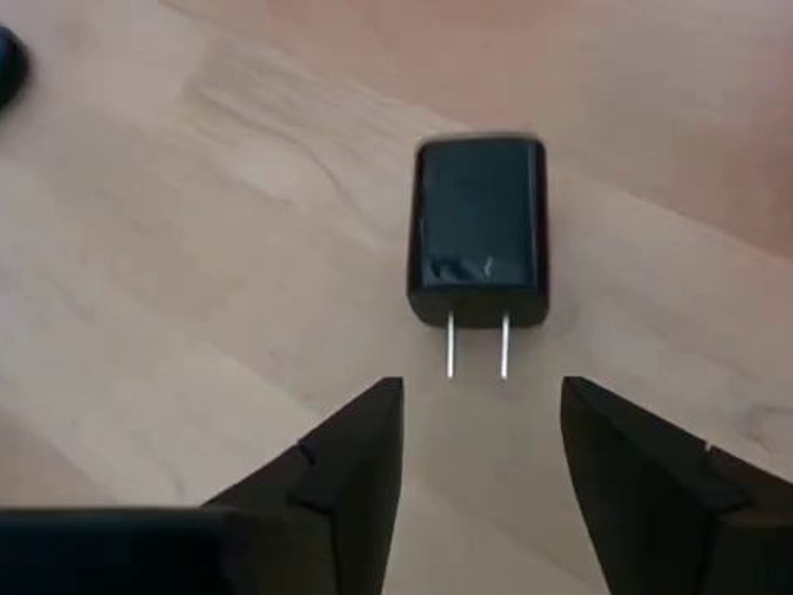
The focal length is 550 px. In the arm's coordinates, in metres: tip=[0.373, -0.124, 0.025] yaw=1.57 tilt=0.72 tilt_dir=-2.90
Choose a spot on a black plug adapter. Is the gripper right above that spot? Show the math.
Black plug adapter: at (477, 241)
Going straight down, the gripper lands at: (497, 417)
Error right in the image ≈ 0.001 m
Error up in the image ≈ 0.033 m
Image right, in the arm's axes = (cos(yaw), sin(yaw)) = (cos(1.57), sin(1.57)) = (0.001, 1.000)
Image up, in the arm's axes = (-sin(yaw), cos(yaw)) = (-1.000, 0.001)
Move = error right * image right + error up * image up = 0.001 * (0.001, 1.000) + 0.033 * (-1.000, 0.001) = (-0.033, 0.001) m
New position = tip + move = (0.373, -0.124) + (-0.033, 0.001) = (0.340, -0.123) m
Length of the move = sqrt((-0.033)^2 + 0.001^2) = 0.033 m
Lined up (within 0.02 m)? 0.033 >= 0.02, so no
